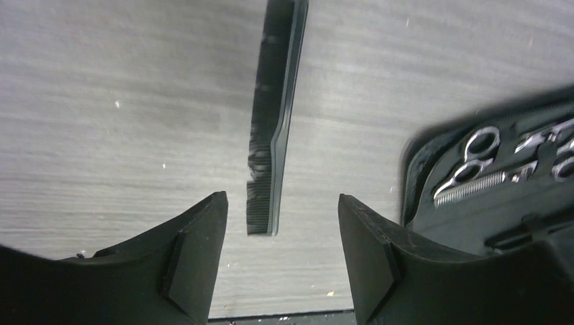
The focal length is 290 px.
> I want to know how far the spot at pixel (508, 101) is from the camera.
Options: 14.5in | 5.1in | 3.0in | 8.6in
8.6in
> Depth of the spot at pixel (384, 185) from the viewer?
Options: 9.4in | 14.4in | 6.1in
9.4in
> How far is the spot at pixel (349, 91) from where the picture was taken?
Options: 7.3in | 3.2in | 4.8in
7.3in
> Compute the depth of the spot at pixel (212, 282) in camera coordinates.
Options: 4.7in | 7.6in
4.7in
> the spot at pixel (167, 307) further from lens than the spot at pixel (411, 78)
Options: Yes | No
No
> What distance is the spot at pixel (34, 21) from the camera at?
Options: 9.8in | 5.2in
5.2in
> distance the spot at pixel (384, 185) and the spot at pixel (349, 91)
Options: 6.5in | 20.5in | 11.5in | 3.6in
3.6in
